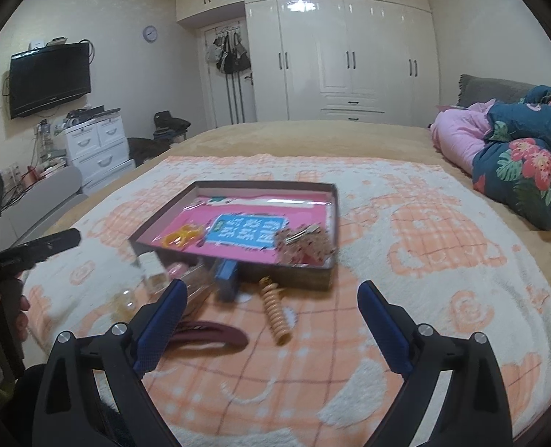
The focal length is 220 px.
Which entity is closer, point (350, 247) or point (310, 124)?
point (350, 247)

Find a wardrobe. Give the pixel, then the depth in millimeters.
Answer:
(347, 56), 1973 millimeters

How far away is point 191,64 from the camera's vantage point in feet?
8.314

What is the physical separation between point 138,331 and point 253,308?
183 millimetres

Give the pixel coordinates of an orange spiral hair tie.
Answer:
(275, 312)

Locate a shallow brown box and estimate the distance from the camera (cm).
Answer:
[293,276], 24.3 cm

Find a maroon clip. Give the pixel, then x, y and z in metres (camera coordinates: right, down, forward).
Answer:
[209, 338], at (-0.063, 0.110, 0.187)

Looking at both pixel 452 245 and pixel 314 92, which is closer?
pixel 452 245

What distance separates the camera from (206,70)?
277.7 centimetres

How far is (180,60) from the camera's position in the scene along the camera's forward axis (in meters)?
2.279

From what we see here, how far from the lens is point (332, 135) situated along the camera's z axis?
1.035 m

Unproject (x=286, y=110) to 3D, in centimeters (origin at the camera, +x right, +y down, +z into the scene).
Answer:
(13.3, -139.6, 249.9)

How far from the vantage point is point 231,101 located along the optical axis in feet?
9.949

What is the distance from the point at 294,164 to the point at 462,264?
1.594 feet

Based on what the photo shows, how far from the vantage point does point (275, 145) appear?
0.876 metres

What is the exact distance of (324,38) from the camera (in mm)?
1896

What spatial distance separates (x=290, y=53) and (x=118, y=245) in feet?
9.004

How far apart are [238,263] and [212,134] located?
51.30 inches

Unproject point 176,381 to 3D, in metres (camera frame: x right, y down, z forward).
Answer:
(-0.090, 0.145, 0.152)

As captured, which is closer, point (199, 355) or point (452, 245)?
point (199, 355)

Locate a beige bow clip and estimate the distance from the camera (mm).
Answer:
[306, 243], 267 mm

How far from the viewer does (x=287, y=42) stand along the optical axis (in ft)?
6.589
